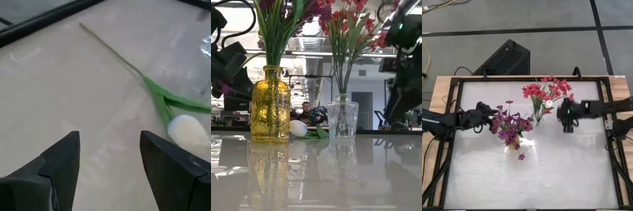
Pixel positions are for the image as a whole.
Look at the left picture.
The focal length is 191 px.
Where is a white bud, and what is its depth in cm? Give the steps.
Position in the image: (189, 130)
Endpoints: (174, 117), (202, 152)
Span in the image = √((202 − 174)² + (152 − 117)²) = 45 px
True span ≈ 4.6 cm
Distance = focal length × true span / span in the image = 191 × 4.6 / 45 = 19.5 cm
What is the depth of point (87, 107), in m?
0.250
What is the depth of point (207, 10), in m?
0.527
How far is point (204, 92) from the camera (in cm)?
23.8
